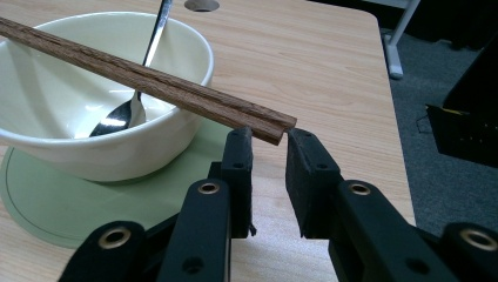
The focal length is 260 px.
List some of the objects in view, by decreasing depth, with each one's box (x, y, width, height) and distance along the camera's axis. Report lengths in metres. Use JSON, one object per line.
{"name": "white bowl", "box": [0, 12, 214, 169], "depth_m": 0.165}
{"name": "metal spoon", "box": [89, 0, 82, 136], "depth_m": 0.164}
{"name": "green round placemat", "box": [0, 120, 230, 128], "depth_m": 0.150}
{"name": "brown wooden chopstick", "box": [0, 18, 297, 127], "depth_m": 0.117}

